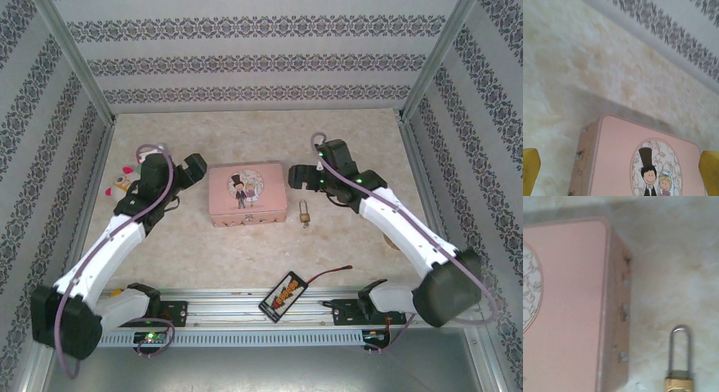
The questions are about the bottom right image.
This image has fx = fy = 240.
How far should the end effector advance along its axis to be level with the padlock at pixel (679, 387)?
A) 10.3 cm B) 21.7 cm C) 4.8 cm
A) 10.3 cm
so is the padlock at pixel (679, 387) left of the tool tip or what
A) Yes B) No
B) No
